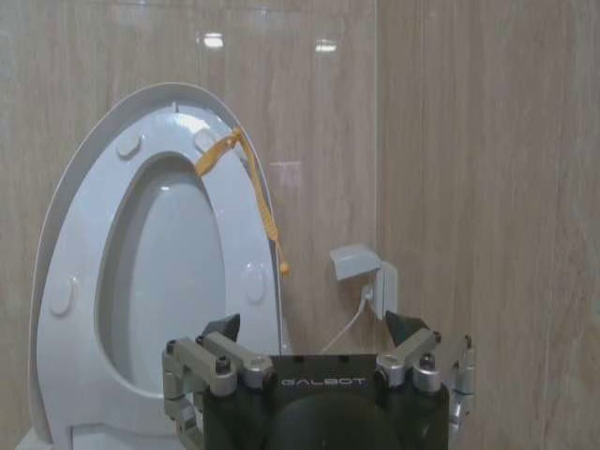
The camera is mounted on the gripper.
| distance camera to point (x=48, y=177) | 65.9 centimetres. |
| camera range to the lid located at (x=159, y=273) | 45.2 centimetres. |
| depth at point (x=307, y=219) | 74.7 centimetres. |
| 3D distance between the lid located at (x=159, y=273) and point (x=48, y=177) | 42.3 centimetres. |
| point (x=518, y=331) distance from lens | 35.2 centimetres. |
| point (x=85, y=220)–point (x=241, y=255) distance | 21.7 centimetres. |
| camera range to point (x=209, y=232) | 45.9 centimetres. |
